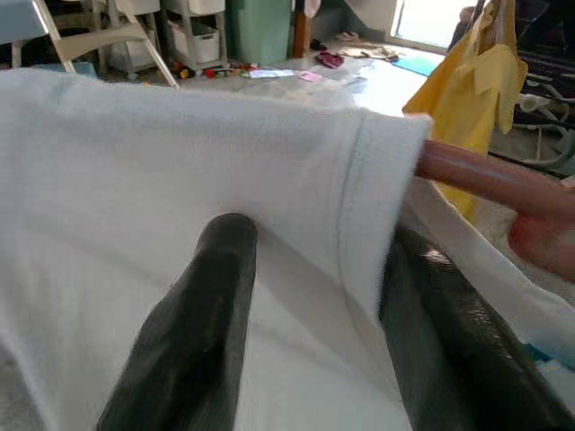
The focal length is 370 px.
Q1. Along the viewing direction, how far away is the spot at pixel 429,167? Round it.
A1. 3 inches

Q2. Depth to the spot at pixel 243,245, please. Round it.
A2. 3 inches

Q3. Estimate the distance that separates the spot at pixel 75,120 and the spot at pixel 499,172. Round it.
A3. 4 inches

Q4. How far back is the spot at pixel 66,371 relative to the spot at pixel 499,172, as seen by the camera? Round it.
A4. 3 inches

